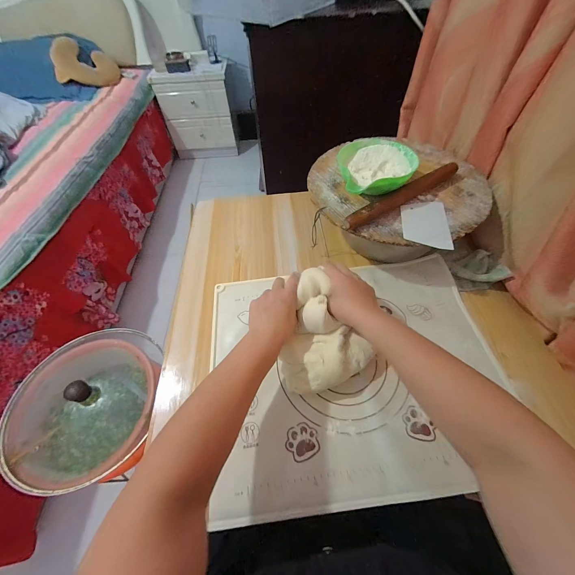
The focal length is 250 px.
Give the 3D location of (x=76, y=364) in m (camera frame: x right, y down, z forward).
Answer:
(-0.529, 0.194, 0.617)

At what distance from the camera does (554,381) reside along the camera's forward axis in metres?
0.412

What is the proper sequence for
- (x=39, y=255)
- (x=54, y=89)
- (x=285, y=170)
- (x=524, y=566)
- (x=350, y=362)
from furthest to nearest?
(x=54, y=89), (x=285, y=170), (x=39, y=255), (x=350, y=362), (x=524, y=566)

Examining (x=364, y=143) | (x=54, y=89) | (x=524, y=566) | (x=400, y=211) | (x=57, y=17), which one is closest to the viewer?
(x=524, y=566)

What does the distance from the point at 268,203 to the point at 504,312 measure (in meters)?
0.603

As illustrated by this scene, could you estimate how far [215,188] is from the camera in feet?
5.500

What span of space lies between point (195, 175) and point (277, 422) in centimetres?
183.5

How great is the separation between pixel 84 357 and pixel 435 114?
3.678 feet

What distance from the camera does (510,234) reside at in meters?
0.484

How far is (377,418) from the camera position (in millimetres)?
387

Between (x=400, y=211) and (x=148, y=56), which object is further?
(x=148, y=56)

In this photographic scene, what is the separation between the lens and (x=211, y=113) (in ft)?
5.475

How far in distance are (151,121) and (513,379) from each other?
199.6 centimetres

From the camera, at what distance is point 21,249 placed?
29.12 inches

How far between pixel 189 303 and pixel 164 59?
1.889m

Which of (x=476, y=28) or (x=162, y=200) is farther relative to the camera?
(x=162, y=200)

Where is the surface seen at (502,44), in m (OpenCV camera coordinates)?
(0.388, -0.437, 0.443)

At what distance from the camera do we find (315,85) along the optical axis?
84.6 centimetres

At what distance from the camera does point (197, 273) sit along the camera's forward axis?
578mm

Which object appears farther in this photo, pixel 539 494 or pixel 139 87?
pixel 139 87

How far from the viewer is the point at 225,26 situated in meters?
1.520

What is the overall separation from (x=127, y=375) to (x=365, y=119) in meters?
1.096

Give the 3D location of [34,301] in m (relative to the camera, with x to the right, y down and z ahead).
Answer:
(-0.785, 0.043, 0.764)
